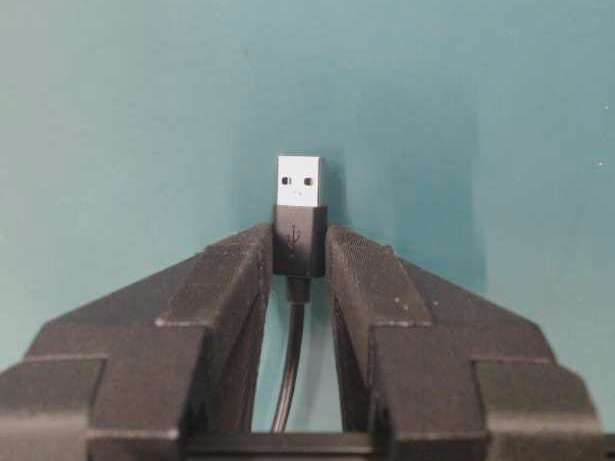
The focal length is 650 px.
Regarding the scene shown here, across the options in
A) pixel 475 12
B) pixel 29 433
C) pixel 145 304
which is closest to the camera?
pixel 29 433

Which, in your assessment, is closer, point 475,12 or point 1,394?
point 1,394

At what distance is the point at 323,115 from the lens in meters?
0.159

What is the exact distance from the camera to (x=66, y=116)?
0.159 m

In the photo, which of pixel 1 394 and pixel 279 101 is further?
pixel 279 101

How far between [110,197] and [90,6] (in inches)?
1.81

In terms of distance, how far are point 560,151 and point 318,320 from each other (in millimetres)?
74

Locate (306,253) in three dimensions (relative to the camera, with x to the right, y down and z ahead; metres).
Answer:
(0.000, 0.006, 0.161)

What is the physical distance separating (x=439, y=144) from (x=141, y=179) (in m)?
0.075

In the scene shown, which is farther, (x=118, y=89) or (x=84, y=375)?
(x=118, y=89)

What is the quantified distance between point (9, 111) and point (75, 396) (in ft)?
0.380

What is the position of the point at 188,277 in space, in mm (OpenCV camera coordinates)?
(-18, 7, 101)

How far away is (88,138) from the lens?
0.160 meters

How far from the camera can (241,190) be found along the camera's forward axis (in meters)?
0.163

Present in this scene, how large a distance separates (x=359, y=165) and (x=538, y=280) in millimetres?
55

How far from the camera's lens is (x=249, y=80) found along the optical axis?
15.8cm

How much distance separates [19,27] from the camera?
0.509 feet

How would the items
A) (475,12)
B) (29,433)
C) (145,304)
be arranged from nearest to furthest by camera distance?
(29,433) < (145,304) < (475,12)

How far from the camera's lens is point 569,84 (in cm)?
15.8

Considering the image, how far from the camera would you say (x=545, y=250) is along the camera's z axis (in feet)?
0.544

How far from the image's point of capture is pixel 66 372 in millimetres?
69

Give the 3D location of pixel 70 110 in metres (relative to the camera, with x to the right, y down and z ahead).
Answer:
(-0.058, -0.029, 0.159)
